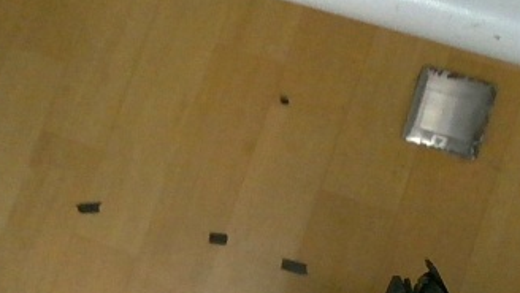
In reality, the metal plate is 11 cm wide.
